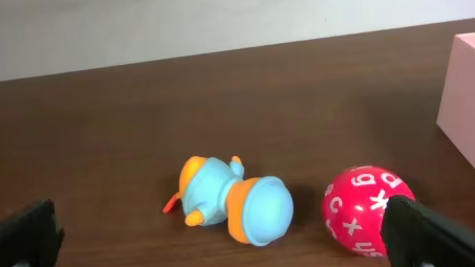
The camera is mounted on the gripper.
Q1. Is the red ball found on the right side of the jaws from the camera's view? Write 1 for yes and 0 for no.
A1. 1

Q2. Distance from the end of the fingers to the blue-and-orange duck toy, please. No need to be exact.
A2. 19 cm

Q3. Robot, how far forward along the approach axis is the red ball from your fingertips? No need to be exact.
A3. 11 cm

